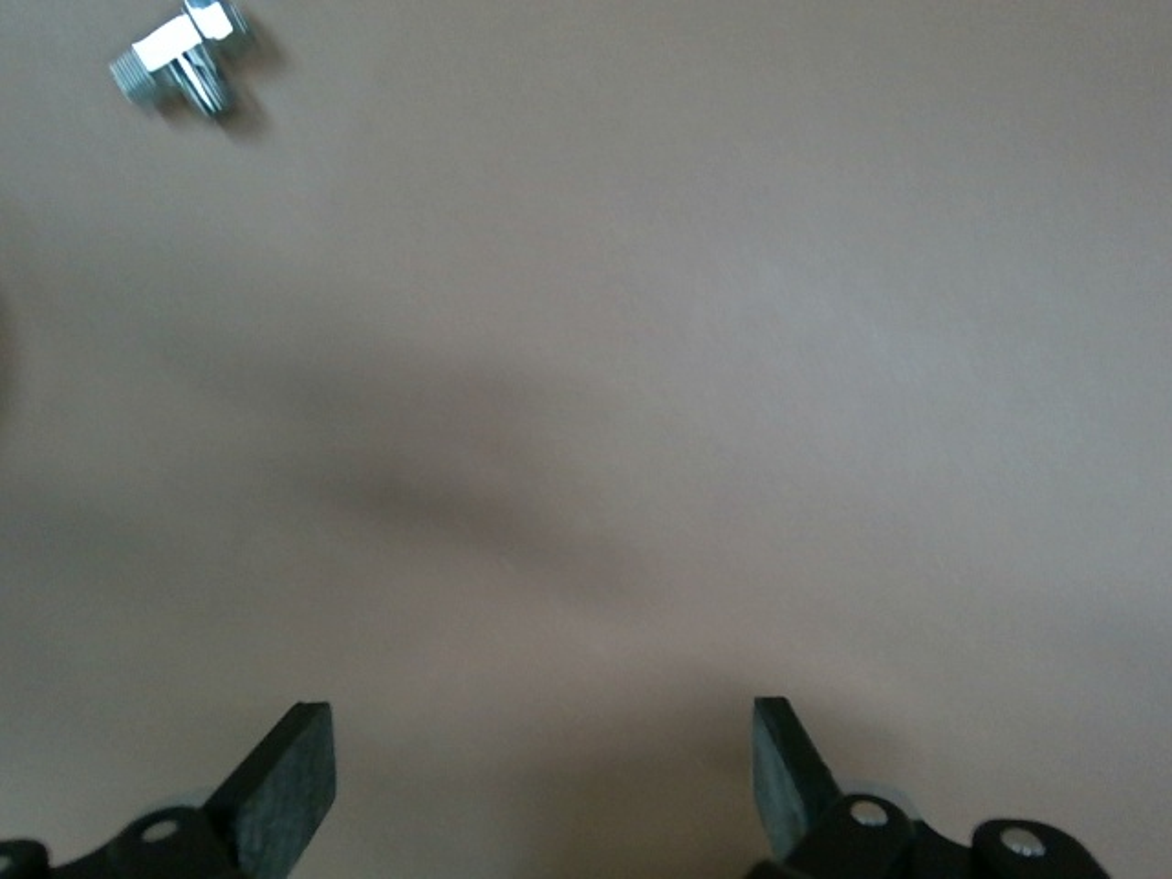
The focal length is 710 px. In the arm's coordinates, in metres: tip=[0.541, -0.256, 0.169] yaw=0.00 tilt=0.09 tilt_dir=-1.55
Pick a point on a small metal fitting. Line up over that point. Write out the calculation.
Small metal fitting: pixel (173, 63)
Where the gripper would land: (569, 510)
Gap right in the picture ≈ -0.159 m
Gap up in the picture ≈ 0.200 m
Picture right, in the arm's axes = (cos(yaw), sin(yaw)) = (cos(0.00), sin(0.00)) = (1.000, 0.000)
Picture up, in the arm's axes = (-sin(yaw), cos(yaw)) = (0.000, 1.000)
Move = gap right × picture right + gap up × picture up = -0.159 × (1.000, 0.000) + 0.200 × (0.000, 1.000) = (-0.159, 0.200) m
New position = tip + move = (0.541, -0.256) + (-0.159, 0.200) = (0.382, -0.056) m
Length of the move = √((-0.159)² + 0.200²) = 0.256 m
Already lined up (within 0.02 m)? 0.256 ≥ 0.02, so no
